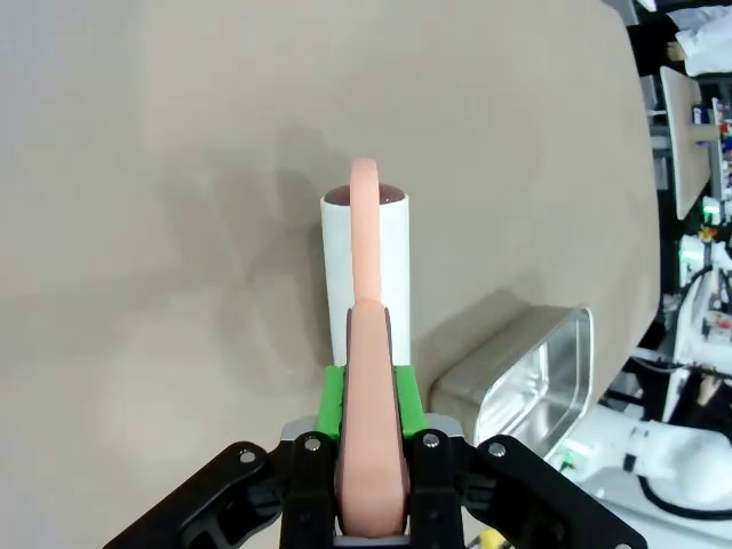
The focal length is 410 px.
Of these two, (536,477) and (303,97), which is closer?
(536,477)

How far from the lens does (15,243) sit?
143 mm

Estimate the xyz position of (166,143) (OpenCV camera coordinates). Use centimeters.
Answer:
(-9.9, -6.9, 18.4)

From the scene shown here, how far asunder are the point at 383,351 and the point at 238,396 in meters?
0.122

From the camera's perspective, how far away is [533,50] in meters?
0.362

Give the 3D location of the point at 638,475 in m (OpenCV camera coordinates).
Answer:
(0.546, 0.388, 0.637)

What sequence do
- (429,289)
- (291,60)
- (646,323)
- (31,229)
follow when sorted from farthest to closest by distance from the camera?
(646,323), (429,289), (291,60), (31,229)

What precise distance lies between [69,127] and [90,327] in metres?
0.097

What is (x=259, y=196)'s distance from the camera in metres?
0.216

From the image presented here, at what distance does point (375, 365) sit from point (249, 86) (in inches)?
6.59

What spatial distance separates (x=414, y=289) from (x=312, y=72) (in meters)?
0.160

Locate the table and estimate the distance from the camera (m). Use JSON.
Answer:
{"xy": [173, 229], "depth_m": 0.191}

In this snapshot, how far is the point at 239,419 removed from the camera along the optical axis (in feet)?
0.721

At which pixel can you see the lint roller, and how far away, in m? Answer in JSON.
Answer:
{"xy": [366, 257], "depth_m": 0.159}

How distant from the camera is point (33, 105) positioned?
14.0 cm

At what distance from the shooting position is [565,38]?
0.406 meters

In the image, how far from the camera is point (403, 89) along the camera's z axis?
0.267 meters

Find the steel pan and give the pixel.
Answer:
[520, 371]

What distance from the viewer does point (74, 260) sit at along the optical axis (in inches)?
6.40

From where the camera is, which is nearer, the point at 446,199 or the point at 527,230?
the point at 446,199
